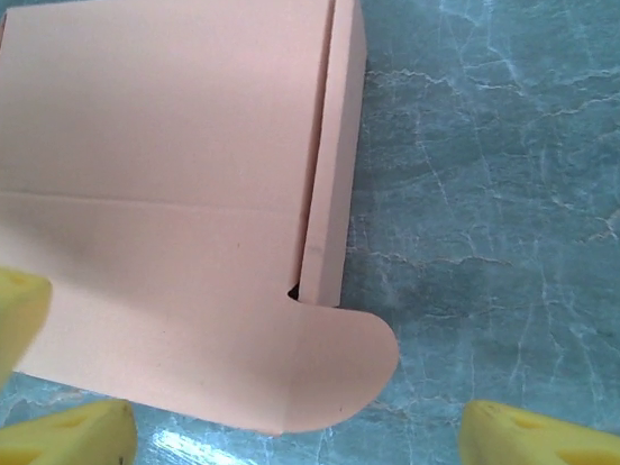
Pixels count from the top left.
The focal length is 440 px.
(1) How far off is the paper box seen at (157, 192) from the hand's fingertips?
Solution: I estimate 3.5 in.
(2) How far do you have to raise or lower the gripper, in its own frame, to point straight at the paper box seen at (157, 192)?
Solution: Move the gripper 1.1 in up.
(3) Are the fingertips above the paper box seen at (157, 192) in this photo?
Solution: No.
